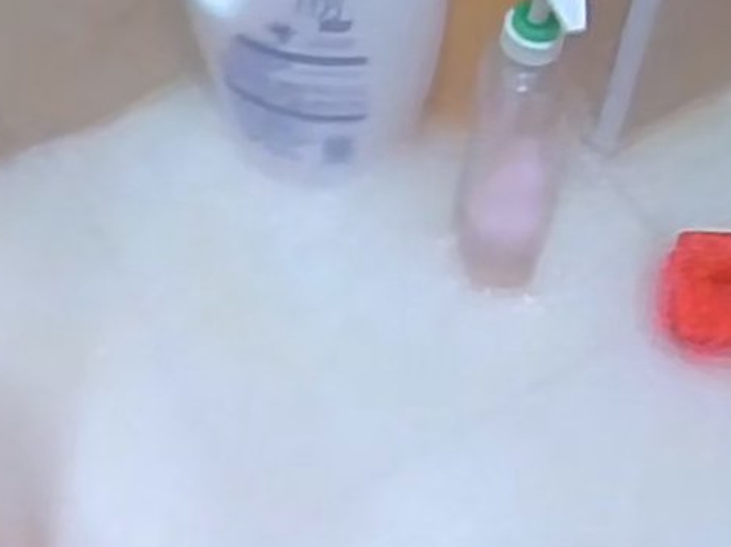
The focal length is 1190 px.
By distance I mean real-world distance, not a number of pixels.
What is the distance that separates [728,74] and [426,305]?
26.4cm

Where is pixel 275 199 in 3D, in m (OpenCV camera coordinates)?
(-0.055, -0.045, 0.731)

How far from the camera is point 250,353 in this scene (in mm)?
669

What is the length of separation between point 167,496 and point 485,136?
9.98 inches

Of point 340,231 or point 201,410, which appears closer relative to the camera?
point 201,410

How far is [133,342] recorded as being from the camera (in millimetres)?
666

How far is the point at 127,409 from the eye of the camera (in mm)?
648

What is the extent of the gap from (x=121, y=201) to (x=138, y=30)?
10.9 centimetres

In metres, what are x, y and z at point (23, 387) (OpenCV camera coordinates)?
(-0.179, 0.060, 0.641)

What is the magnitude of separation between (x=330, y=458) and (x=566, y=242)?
0.642ft

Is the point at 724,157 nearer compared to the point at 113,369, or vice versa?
the point at 113,369

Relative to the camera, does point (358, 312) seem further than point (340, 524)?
Yes

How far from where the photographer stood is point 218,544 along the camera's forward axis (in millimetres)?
619

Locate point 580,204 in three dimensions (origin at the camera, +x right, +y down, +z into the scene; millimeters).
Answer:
(132, -43, 724)

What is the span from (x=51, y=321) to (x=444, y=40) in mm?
269

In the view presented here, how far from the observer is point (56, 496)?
62.1 cm

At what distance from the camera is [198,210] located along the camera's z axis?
72.3 cm

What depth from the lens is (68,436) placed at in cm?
63.6

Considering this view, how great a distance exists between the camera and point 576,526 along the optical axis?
0.610 m

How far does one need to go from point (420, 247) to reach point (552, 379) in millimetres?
117

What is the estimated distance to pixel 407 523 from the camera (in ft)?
2.024
